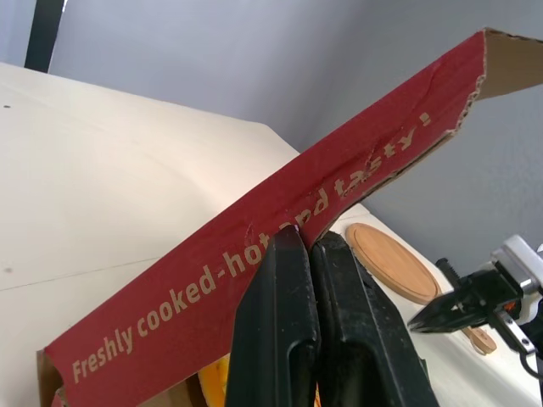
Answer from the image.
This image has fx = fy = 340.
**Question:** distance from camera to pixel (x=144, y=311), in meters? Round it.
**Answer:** Around 0.13 m.

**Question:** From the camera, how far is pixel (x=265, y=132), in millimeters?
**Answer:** Estimated at 890 mm.

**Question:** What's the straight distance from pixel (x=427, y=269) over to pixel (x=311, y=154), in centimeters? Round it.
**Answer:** ~65 cm

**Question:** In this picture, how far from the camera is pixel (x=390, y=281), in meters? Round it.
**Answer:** Pixel (x=390, y=281) sits about 0.53 m away.

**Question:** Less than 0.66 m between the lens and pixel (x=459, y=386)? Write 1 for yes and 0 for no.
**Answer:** 1

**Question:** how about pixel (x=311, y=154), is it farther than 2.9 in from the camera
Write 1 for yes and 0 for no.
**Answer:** 1

